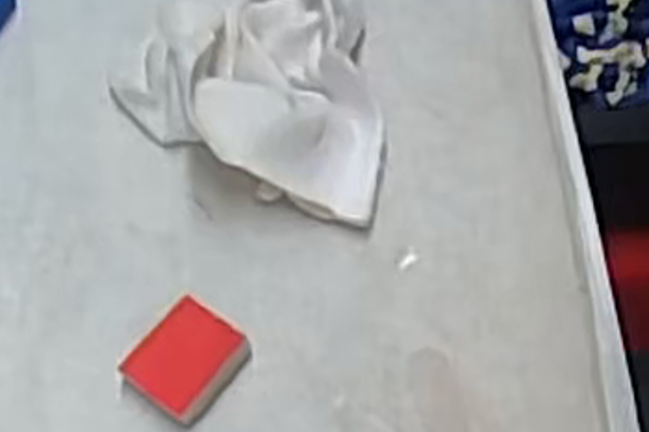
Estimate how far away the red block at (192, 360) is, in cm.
26.7
